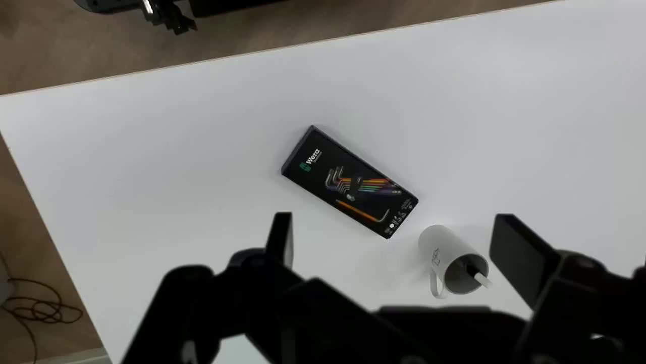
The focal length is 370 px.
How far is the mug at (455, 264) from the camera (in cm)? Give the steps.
Real size ≈ 13.6 cm
Endpoints: (445, 226), (464, 294)
Apparent size = √((464 - 445)² + (294 - 226)²) = 71 px
Distance from the camera = focal length × real size / apparent size = 370 × 13.6 / 71 = 70.9 cm
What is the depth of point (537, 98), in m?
0.69
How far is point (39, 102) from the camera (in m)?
0.56
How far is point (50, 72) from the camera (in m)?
1.20
